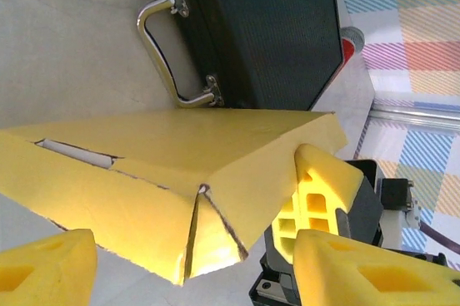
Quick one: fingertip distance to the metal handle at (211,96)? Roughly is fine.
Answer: 9 inches
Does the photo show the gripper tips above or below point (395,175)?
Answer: below
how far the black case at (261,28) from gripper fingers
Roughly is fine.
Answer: 9 inches
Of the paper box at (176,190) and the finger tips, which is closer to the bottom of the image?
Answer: the finger tips
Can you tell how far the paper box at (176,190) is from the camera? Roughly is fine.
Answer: 4 inches
